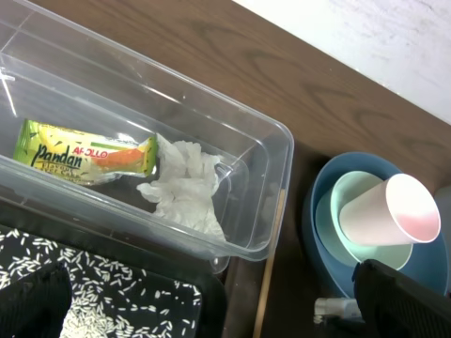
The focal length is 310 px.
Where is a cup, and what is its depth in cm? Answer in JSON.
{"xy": [391, 217], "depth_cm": 30.6}
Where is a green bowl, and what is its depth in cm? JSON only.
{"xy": [355, 182], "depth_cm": 36.9}
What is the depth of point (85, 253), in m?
0.279
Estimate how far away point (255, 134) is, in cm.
30.6
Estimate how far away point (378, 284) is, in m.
0.084
